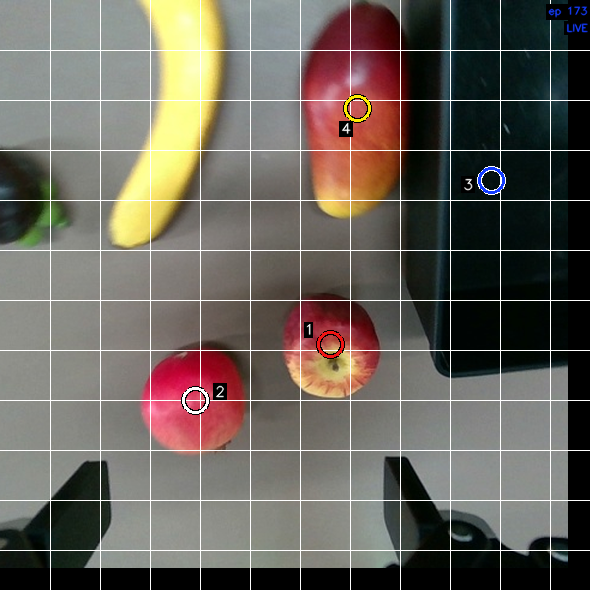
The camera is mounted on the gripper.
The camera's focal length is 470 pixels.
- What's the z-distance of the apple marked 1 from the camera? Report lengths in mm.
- Its depth is about 311 millimeters.
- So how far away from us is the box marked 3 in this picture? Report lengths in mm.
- I'd estimate 328 millimeters.
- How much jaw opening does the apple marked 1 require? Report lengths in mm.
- Close to 65 millimeters.
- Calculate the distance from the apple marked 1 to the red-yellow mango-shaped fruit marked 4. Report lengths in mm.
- ~147 millimeters
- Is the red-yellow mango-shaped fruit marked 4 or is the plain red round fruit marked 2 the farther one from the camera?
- The plain red round fruit is further.
